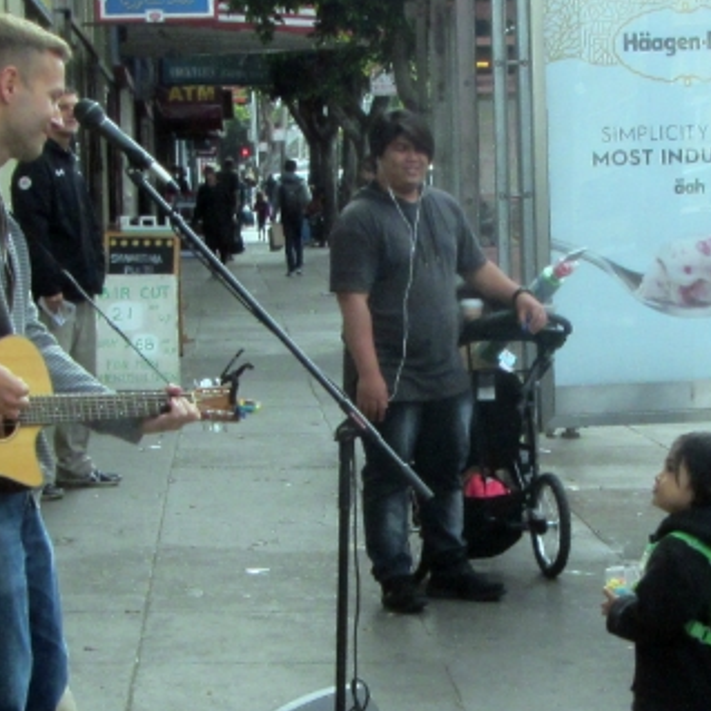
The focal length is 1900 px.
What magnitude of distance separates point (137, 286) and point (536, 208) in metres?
4.75

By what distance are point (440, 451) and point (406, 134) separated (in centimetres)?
124

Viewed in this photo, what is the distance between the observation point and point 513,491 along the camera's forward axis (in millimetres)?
7750

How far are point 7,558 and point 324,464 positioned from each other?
689 cm

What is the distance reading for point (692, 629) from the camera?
4.23 meters

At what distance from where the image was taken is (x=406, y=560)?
7381 mm

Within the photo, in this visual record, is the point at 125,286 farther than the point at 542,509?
Yes

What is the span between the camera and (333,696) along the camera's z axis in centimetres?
450

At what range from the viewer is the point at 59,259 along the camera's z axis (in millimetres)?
9003

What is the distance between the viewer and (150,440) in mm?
11912

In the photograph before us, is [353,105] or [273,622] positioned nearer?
[273,622]

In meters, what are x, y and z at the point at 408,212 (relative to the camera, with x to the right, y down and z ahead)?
(0.21, -0.54, 7.29)

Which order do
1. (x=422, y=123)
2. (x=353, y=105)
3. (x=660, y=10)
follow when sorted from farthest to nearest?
(x=353, y=105)
(x=660, y=10)
(x=422, y=123)

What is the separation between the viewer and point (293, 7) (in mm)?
24801

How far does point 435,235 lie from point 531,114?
5.15ft

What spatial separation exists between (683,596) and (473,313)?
3541 mm

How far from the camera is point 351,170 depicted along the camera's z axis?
37.2 m

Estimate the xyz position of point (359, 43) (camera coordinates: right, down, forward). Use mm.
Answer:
(71, -4464, 27430)

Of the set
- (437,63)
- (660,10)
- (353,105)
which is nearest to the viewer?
(660,10)

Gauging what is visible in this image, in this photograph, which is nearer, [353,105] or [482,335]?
[482,335]

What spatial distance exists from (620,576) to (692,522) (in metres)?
0.23

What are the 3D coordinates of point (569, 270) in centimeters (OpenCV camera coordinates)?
(87, -34, 767)

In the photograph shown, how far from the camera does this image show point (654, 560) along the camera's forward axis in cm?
422
